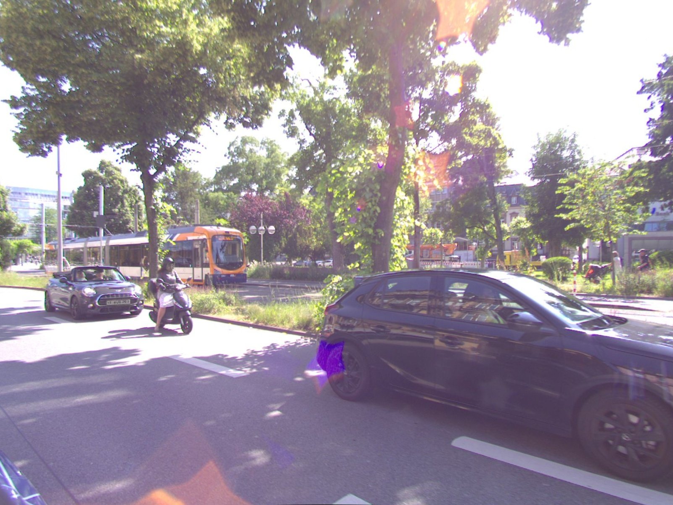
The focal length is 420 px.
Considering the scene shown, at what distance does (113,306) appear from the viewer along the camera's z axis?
10.9 metres

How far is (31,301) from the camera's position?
51.9 feet

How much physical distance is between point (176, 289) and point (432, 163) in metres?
6.09

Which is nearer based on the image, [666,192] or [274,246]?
[666,192]

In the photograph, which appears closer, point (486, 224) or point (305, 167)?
point (305, 167)

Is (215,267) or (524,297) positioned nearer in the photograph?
(524,297)

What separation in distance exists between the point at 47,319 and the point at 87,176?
5721 cm

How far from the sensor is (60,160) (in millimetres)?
22263

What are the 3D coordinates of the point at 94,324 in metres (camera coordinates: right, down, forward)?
(-5.87, 1.69, 10.09)

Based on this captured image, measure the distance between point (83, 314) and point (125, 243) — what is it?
62.3 ft

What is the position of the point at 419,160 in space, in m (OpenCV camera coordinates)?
(1.80, -1.92, 9.05)

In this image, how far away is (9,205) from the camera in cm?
2891

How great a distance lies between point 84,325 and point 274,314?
14.9 ft

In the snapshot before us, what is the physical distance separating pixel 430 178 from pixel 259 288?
14.5 metres

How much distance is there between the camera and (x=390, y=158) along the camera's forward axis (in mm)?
8445

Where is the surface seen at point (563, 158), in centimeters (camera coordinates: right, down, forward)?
(2038, -817, 3789)

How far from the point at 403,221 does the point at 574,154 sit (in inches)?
1411

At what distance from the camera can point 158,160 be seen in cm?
1504

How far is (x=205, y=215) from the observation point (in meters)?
48.9

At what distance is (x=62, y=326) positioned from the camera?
9.57m

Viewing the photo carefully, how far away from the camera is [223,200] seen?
185 ft

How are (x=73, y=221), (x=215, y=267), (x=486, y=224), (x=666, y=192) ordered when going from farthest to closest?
(x=73, y=221) → (x=486, y=224) → (x=666, y=192) → (x=215, y=267)

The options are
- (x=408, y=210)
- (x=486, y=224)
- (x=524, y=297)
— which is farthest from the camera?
(x=486, y=224)
